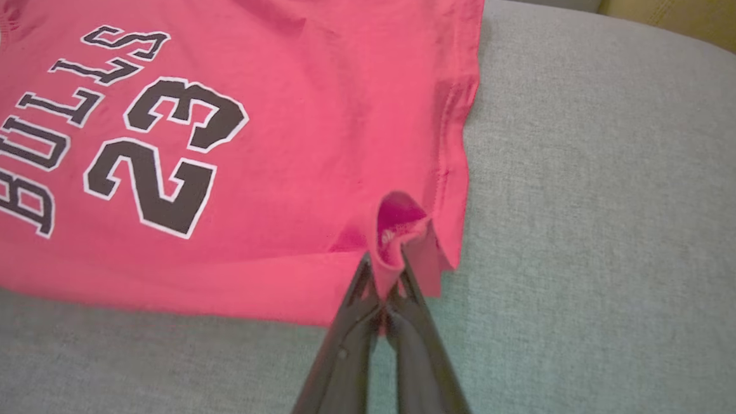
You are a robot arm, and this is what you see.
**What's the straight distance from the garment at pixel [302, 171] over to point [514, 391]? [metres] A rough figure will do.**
around 0.16 m

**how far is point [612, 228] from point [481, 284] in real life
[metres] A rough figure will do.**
around 0.08 m

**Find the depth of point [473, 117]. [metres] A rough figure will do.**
around 0.20 m

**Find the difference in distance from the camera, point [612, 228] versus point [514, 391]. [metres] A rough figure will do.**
around 0.03 m

